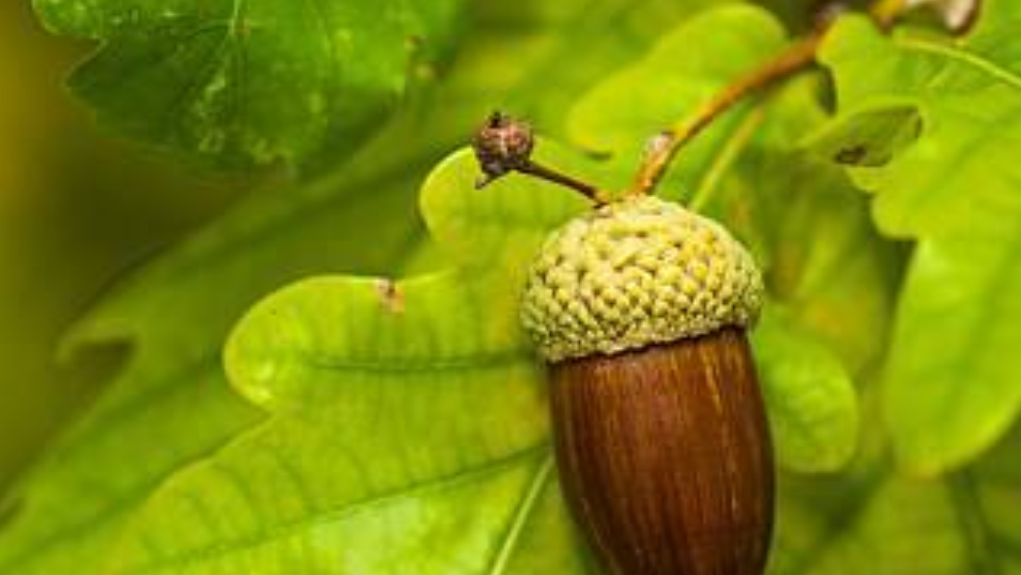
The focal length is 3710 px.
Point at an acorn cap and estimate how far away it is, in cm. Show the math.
Pixel: (637, 281)
Endpoints: (524, 297), (756, 261)
Size in the image = √((756 - 524)² + (297 - 261)²) = 235 px
True size ≈ 1.7 cm
Distance = focal length × true size / size in the image = 3710 × 1.7 / 235 = 26.8 cm
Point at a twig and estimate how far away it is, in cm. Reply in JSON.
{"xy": [775, 72], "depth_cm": 29.2}
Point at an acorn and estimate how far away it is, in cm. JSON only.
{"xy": [659, 403], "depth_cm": 26.8}
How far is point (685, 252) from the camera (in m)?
0.270
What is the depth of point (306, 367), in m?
0.278
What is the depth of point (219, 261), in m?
0.329
